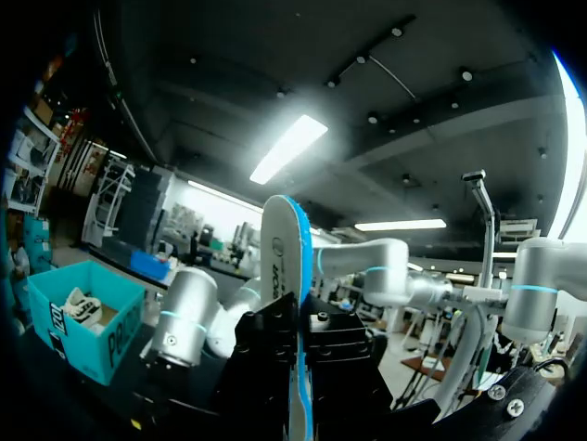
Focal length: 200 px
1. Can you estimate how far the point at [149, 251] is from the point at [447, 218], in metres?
5.048 metres
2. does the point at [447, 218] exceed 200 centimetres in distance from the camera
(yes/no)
Yes
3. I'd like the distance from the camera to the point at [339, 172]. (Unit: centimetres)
Close to 292.2 centimetres.
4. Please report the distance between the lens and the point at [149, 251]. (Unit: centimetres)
Looks like 146.3 centimetres.
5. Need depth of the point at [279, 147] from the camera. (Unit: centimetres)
219.3 centimetres, roughly.
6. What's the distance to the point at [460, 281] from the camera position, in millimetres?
Looks like 3723 millimetres.
